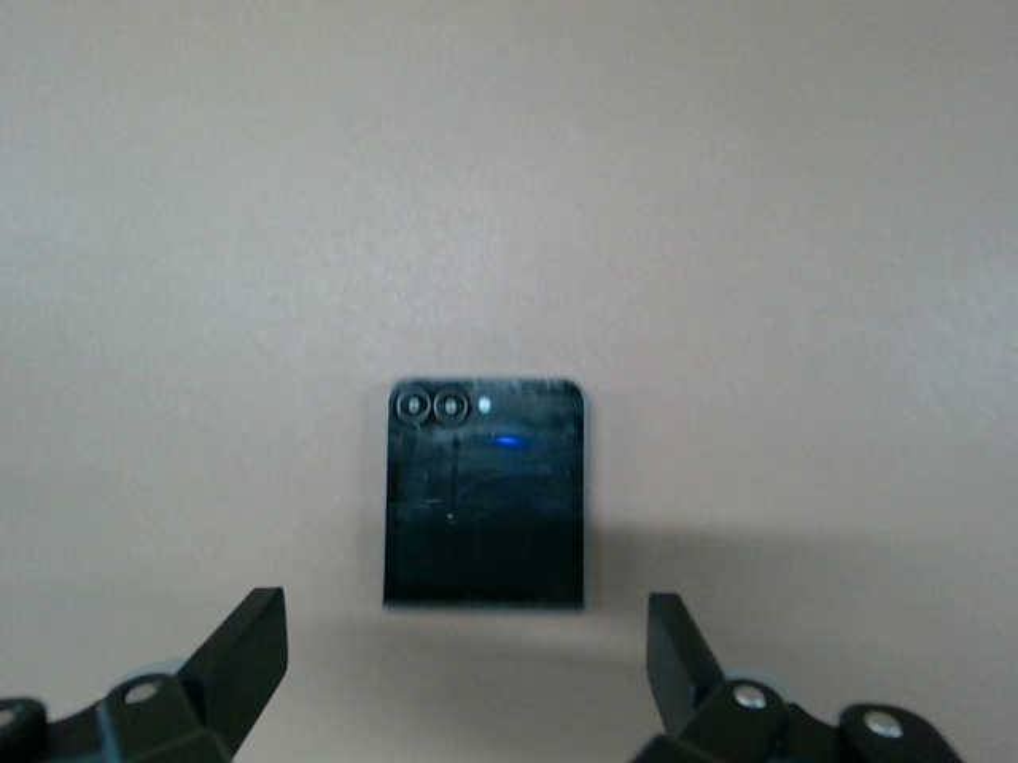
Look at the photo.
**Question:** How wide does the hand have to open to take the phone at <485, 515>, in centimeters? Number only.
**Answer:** 7.1

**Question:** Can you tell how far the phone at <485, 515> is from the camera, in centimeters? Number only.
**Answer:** 22.0

